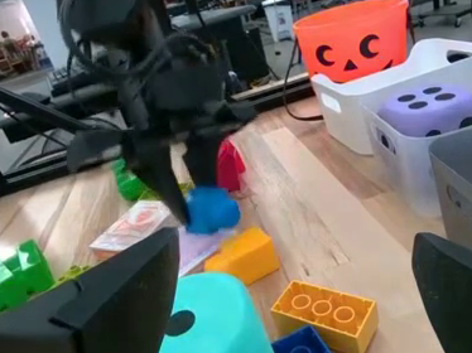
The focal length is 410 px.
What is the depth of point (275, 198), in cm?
46.5
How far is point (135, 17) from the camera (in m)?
0.311
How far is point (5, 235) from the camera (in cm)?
54.5
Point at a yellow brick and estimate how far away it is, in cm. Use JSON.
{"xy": [246, 259], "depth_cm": 33.9}
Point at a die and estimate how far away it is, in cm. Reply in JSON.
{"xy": [433, 110], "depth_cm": 36.4}
